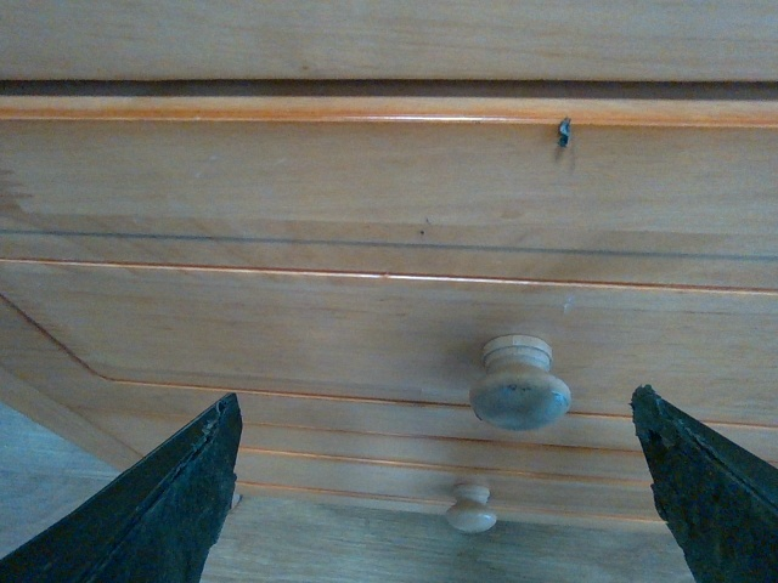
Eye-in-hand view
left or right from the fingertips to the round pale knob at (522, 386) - right
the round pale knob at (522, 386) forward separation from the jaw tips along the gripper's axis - 0.7 inches
